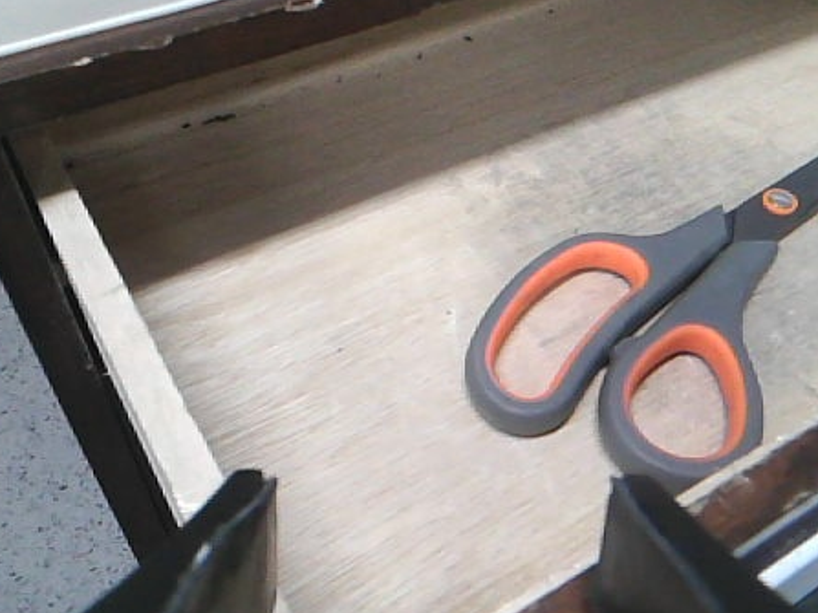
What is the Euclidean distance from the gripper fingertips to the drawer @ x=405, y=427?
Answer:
From the fingertips, the distance to the drawer @ x=405, y=427 comes to 12.2 centimeters.
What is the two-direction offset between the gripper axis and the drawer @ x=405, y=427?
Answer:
To line the gripper up with the drawer @ x=405, y=427 in its own frame, it should move 0.8 centimeters to the left and 4.8 centimeters down.
